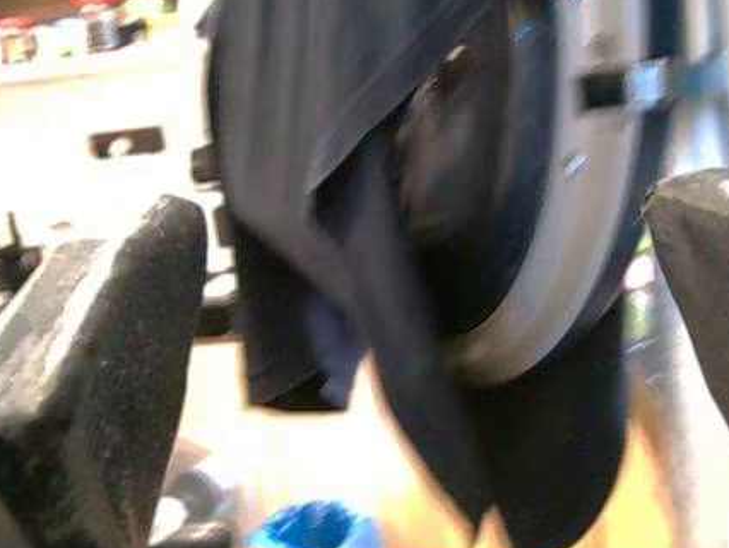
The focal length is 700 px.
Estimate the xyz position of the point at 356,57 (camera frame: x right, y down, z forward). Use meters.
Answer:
(-0.003, -0.101, 0.317)

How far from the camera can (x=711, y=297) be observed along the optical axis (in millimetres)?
85

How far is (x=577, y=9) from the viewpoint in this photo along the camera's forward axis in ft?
0.916

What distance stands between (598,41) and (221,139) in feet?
1.071

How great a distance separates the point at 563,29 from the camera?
287 millimetres

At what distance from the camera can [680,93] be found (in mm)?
266

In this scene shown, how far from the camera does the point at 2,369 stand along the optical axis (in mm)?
61

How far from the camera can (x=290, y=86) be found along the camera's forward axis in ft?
1.358

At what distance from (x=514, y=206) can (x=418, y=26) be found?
10.2 centimetres

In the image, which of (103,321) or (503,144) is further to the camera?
(503,144)

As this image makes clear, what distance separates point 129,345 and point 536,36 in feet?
0.902

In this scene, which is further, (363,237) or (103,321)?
(363,237)

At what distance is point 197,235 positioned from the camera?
3.55 inches

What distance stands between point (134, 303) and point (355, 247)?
0.923 feet

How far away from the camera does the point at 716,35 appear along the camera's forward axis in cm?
25.1

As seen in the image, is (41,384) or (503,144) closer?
(41,384)

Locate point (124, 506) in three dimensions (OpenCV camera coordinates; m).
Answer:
(-0.024, 0.023, 0.071)

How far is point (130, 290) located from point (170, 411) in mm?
18

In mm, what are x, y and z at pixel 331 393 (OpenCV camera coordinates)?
(-29, 106, 630)

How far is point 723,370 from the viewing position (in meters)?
0.085
